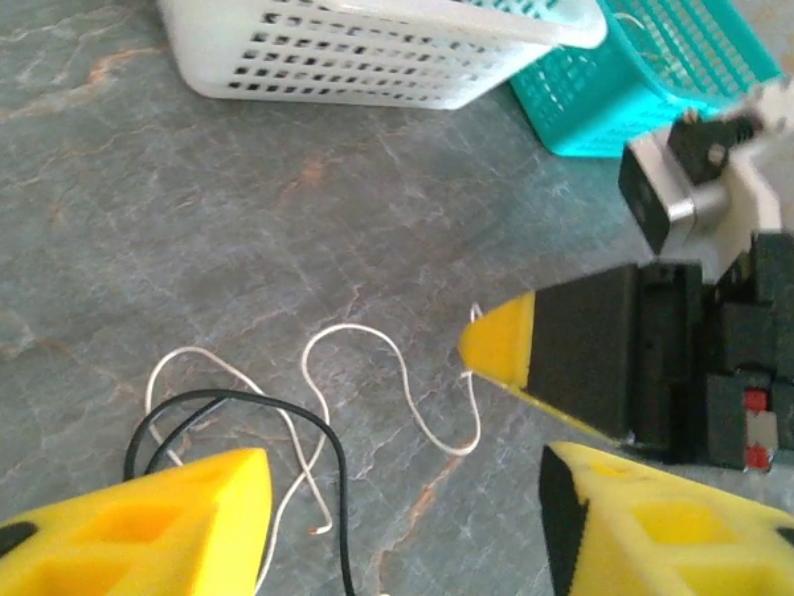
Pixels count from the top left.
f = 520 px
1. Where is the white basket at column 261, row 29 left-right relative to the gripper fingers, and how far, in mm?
left: 62mm
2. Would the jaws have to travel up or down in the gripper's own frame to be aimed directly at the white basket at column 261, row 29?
up
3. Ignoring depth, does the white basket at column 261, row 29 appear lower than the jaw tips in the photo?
no
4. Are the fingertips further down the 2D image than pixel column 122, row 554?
no
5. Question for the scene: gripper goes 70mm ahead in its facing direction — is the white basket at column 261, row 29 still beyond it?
yes
